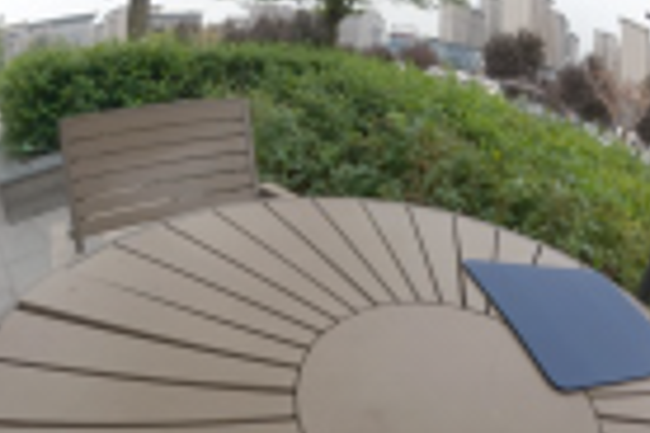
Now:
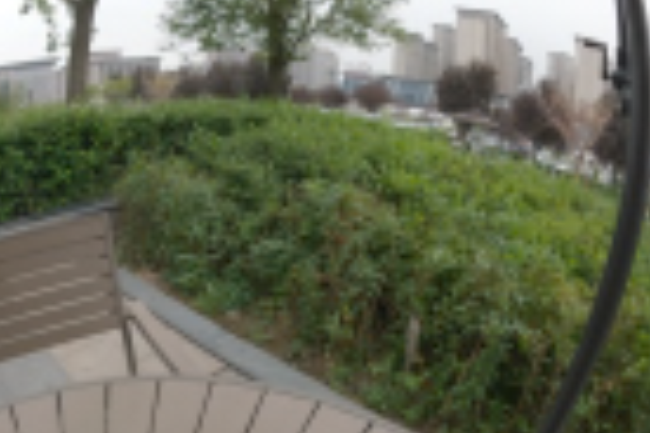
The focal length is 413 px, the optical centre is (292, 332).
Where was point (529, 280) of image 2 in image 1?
[599, 214]
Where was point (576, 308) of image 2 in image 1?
[641, 241]
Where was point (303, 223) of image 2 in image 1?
[387, 151]
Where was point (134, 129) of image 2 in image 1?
[203, 65]
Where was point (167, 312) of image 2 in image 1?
hidden
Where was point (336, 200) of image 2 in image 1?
[419, 131]
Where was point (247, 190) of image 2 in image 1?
[326, 121]
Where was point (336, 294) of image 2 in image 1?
hidden
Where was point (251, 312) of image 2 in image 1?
hidden
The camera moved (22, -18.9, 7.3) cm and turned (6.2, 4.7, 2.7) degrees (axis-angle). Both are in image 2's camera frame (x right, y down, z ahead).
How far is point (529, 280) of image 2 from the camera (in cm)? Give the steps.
Match in image 1: (599, 214)
Lens distortion: too large to triangulate
Estimated depth ≈ 121.8 cm
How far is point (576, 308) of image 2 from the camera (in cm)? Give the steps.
Match in image 1: (641, 241)
Lens distortion: too large to triangulate
Estimated depth ≈ 108.7 cm
